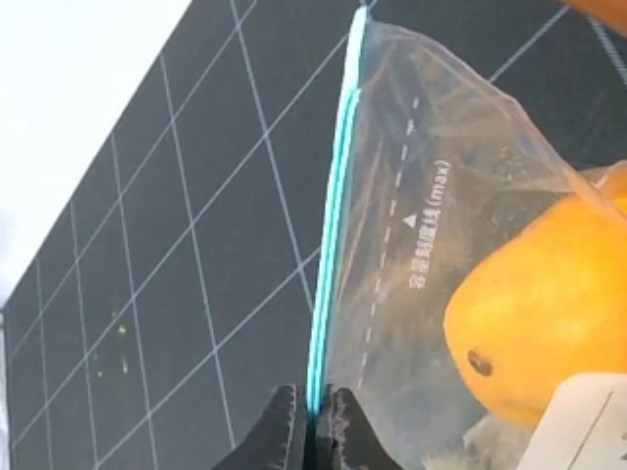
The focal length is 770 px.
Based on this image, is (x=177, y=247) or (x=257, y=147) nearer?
(x=257, y=147)

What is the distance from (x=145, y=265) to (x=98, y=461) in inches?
6.87

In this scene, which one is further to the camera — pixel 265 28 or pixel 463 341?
pixel 265 28

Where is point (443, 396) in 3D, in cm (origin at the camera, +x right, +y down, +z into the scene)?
(3.0, 3.7, 17.2)

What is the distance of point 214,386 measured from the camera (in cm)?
51.5

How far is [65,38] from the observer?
681 mm

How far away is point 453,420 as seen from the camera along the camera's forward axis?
174 mm

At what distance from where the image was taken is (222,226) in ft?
1.80

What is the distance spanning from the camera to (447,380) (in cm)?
17.2

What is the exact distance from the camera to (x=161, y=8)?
674 mm

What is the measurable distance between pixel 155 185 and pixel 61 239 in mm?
216

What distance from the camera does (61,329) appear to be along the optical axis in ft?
2.52

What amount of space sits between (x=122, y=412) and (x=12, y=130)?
0.30 metres

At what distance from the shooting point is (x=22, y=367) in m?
0.84

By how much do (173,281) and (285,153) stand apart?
15.6 centimetres

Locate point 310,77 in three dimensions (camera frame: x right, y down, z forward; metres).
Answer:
(-0.002, -0.097, 0.494)

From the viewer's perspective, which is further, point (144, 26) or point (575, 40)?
point (144, 26)

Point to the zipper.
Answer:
(330, 206)
